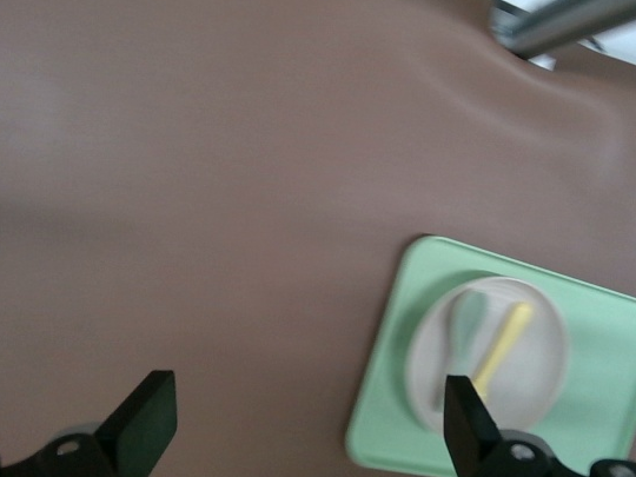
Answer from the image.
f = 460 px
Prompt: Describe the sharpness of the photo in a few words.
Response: Slightly soft and blurry.

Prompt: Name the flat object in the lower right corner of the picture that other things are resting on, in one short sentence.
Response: It is a light green tray.

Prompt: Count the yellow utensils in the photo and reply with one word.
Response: One

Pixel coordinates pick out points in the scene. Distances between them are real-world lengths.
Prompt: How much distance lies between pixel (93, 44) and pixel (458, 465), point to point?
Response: 17.1 inches

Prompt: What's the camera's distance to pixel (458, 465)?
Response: 5.1 inches

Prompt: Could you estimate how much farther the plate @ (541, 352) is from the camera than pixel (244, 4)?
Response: 4.0 inches

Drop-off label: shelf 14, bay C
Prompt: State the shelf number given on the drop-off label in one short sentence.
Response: The shelf number is 14.

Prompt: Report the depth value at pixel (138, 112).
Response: 16.5 inches

